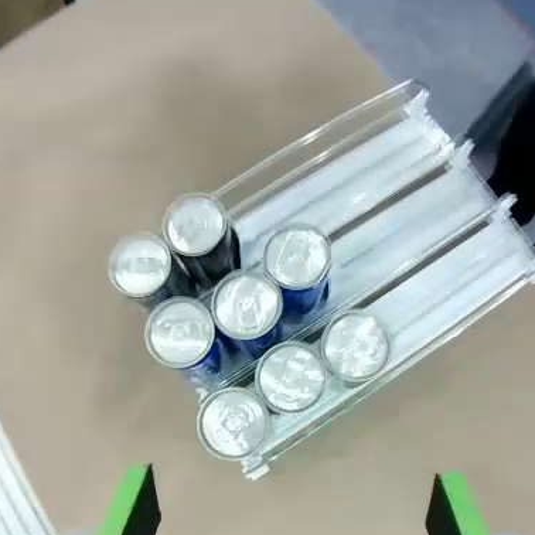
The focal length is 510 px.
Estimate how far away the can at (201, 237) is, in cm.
40.8
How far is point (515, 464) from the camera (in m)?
0.480
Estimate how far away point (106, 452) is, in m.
0.494
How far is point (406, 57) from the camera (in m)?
1.537
